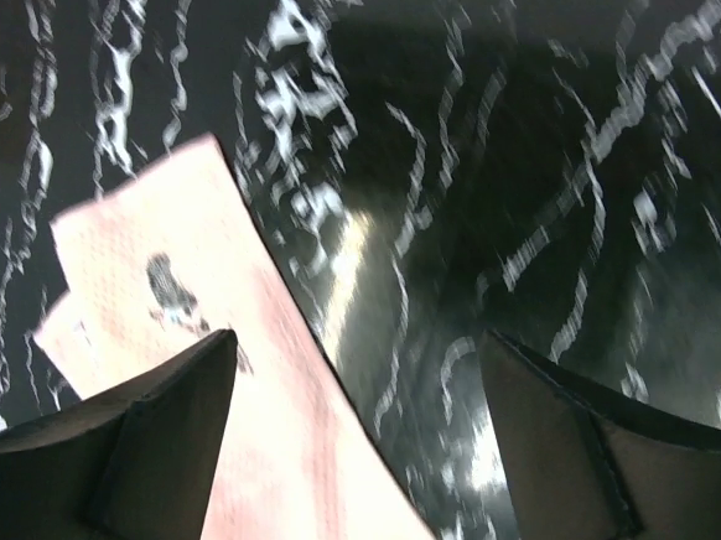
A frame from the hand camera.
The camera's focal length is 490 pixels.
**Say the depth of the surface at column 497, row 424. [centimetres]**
Approx. 13.4 cm

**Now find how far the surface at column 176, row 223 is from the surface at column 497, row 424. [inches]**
Approx. 7.8 in

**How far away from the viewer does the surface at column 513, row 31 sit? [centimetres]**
Approx. 19.4 cm

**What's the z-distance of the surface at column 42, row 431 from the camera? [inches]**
Approx. 2.9 in

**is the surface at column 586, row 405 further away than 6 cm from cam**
Yes

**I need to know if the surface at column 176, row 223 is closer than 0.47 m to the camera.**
Yes

